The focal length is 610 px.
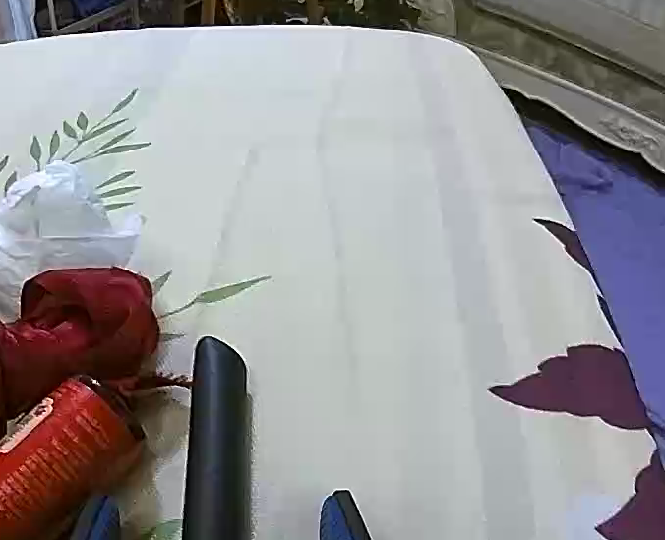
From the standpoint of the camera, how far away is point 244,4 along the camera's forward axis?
52.83 inches

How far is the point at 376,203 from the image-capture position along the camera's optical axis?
0.679 ft

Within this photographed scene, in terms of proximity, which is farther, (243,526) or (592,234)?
(592,234)

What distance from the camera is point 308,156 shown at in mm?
228

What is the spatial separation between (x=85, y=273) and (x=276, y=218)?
0.246 ft

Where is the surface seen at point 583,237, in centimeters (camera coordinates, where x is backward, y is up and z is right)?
(-124.2, 8.4, 54.7)

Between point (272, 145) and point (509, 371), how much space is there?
12.8 centimetres

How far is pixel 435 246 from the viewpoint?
0.192m

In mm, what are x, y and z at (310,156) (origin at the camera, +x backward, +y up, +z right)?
(-228, 43, -8)

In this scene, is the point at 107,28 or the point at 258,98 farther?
the point at 107,28

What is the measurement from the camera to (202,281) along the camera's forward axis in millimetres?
174

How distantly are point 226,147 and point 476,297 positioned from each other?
11.4 centimetres

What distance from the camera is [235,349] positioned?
15.5cm

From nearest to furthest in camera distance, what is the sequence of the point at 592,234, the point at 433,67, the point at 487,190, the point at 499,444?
the point at 499,444 → the point at 487,190 → the point at 433,67 → the point at 592,234

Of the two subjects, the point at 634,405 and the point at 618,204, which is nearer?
the point at 634,405

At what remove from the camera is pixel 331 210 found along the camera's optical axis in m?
0.203

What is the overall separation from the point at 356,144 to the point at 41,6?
4.198ft

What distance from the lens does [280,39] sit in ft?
1.060

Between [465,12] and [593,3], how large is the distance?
0.368 metres

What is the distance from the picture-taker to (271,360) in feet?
0.504

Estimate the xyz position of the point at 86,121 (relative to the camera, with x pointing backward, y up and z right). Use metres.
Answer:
(-0.250, 0.069, -0.106)

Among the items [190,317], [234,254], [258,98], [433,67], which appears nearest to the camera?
[190,317]

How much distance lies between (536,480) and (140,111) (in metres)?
0.217
